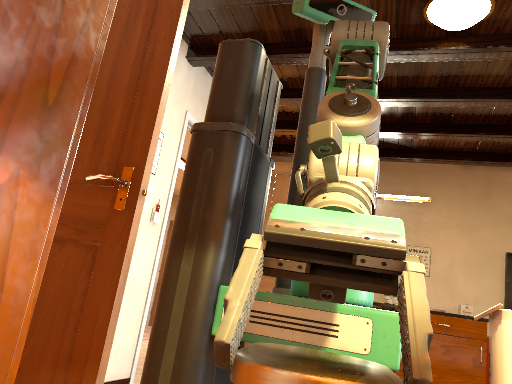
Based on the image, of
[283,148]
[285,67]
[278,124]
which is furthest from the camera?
[283,148]

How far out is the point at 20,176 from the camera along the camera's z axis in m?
0.558

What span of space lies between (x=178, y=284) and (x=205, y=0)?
2.400 metres

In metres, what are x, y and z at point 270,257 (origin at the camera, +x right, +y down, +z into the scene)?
(0.012, 0.054, 0.370)

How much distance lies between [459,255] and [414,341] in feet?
16.045

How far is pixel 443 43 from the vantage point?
286.5 centimetres

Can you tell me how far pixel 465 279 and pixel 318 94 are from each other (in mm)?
4241

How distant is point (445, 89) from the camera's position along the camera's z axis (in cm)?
346.4

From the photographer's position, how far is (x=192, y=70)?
3.582 m

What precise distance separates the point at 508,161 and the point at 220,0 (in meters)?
3.323

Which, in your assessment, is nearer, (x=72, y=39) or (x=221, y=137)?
(x=72, y=39)

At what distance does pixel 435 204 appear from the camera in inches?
192.99

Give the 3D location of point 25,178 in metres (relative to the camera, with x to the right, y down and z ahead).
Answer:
(-0.291, -0.017, 0.565)

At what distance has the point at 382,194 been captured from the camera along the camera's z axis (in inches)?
198.42

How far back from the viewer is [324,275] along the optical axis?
1.209 ft

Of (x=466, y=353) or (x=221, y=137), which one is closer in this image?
(x=221, y=137)

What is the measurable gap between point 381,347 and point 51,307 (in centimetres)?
119.8

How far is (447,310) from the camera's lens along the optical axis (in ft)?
15.017

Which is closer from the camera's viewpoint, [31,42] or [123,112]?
[31,42]

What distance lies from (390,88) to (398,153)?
4.402 feet

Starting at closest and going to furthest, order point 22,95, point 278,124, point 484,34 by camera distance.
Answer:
point 22,95
point 484,34
point 278,124

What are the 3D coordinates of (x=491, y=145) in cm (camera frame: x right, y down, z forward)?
(229.3, -45.3, 436.4)

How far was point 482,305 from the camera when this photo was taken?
4495 mm
